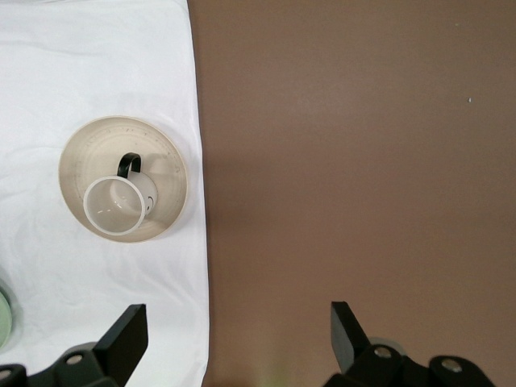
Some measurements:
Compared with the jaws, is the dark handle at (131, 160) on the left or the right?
left
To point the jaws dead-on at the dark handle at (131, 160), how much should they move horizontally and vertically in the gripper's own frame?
19.0cm to the left and 7.5cm up
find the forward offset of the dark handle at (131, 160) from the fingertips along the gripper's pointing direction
about 34.4cm
